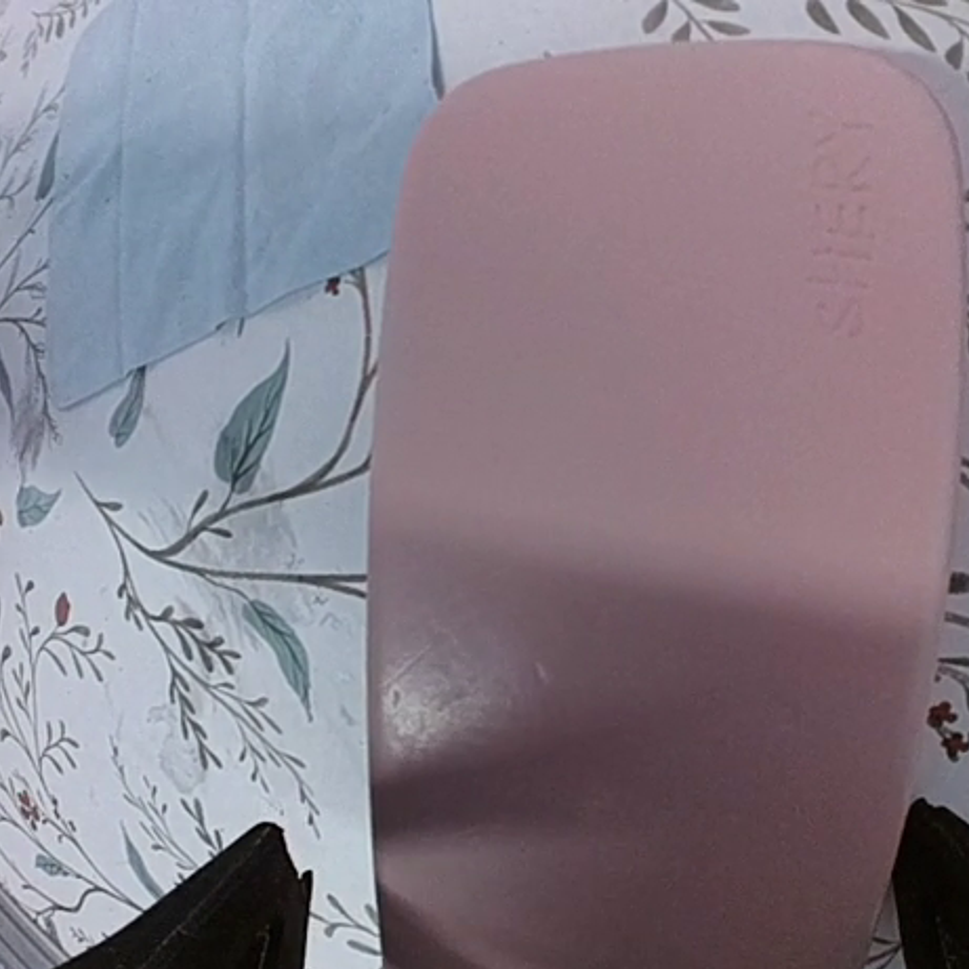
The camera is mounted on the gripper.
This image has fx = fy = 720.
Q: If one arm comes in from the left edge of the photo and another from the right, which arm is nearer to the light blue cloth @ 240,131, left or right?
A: left
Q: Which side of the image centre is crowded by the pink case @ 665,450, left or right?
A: right
